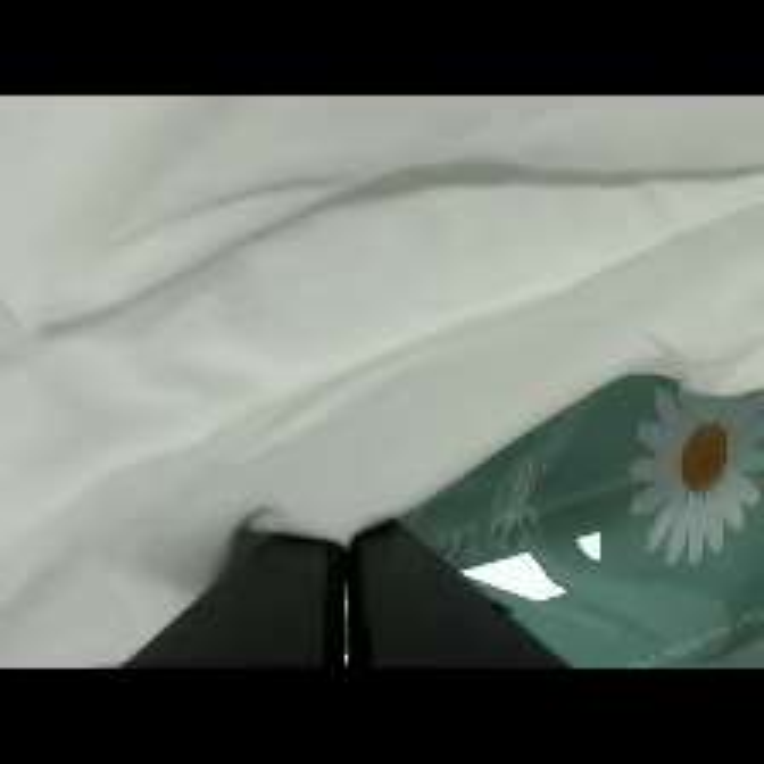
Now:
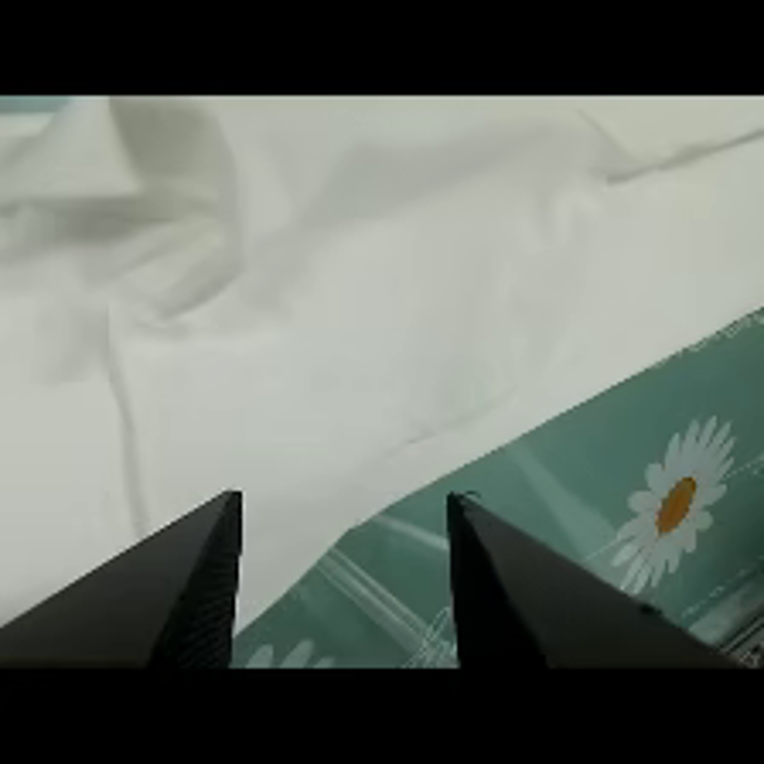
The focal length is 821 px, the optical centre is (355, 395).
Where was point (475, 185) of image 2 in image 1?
out of view
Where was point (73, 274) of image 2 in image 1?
out of view
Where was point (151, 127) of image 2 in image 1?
out of view
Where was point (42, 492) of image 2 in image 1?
out of view
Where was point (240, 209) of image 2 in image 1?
out of view
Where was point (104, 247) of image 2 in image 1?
out of view
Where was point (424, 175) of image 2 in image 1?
out of view
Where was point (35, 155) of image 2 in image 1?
out of view
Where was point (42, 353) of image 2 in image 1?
out of view
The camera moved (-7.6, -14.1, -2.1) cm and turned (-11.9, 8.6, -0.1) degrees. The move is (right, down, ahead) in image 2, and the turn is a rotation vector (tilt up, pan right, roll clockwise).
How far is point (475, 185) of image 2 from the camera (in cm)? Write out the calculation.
Match in image 1: out of view, so can't triangulate
Depth ~ 30.0 cm
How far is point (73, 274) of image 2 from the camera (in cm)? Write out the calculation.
Match in image 1: out of view, so can't triangulate
Depth ~ 22.0 cm
